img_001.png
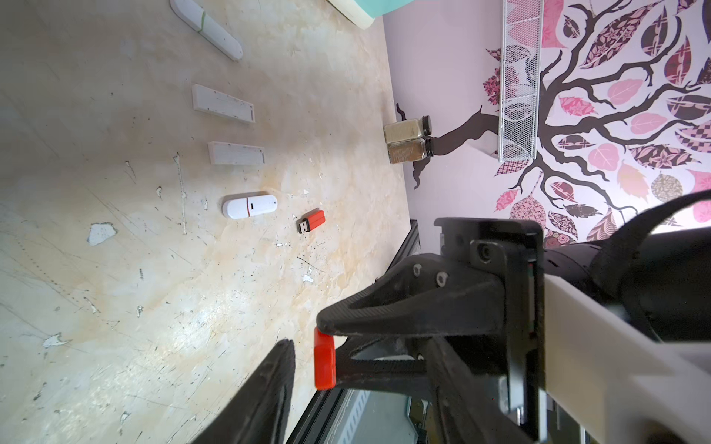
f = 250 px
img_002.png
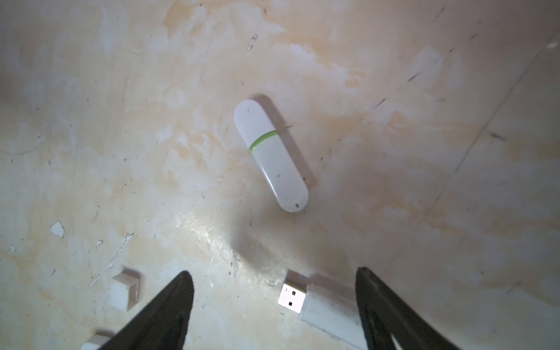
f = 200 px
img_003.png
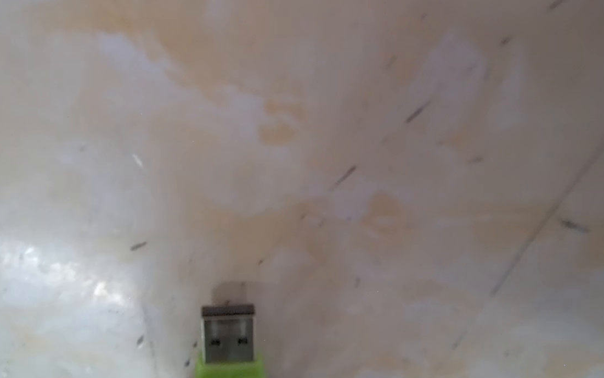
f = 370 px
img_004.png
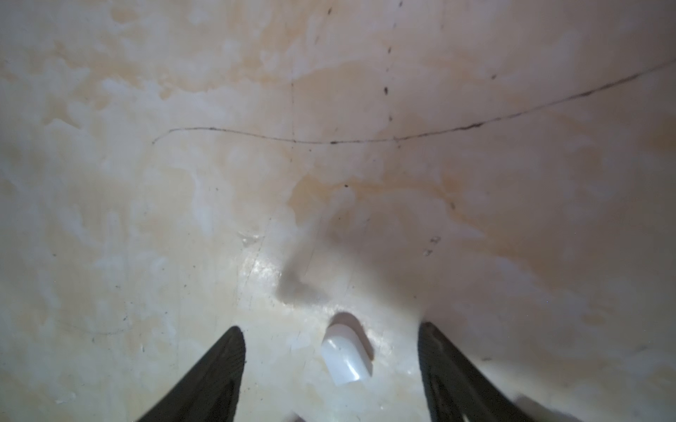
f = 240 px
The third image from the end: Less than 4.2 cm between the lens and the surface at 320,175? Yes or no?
no
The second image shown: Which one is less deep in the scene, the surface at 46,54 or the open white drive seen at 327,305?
the open white drive seen at 327,305
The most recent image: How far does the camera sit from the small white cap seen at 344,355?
10 cm
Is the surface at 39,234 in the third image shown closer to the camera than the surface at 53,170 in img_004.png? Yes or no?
yes
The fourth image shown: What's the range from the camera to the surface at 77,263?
14 cm
